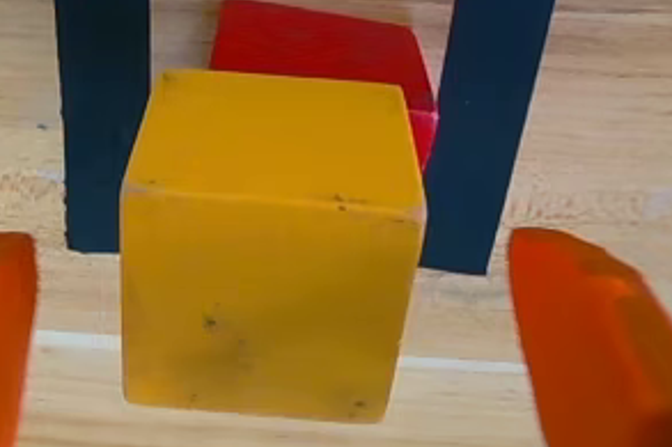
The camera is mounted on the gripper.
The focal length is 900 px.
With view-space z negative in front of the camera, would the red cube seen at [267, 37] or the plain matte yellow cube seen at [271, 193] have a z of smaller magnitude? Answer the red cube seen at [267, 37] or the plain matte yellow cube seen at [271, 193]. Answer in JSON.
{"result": "the plain matte yellow cube"}
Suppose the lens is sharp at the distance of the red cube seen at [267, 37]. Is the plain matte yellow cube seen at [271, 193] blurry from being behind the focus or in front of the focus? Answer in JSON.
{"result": "in front of the focus"}
